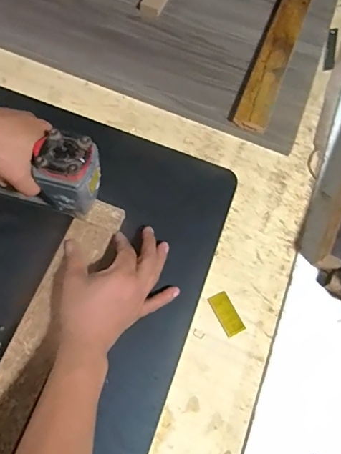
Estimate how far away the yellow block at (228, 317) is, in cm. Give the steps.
Opposite edges: (215, 294), (237, 334)
True size ≈ 5.4 cm
Apparent size = sqrt((237 - 215)^2 + (334 - 294)^2) = 46 px
Focal length ≈ 410 px
Distance = focal length * true size / apparent size = 410 * 5.4 / 46 = 48.1 cm
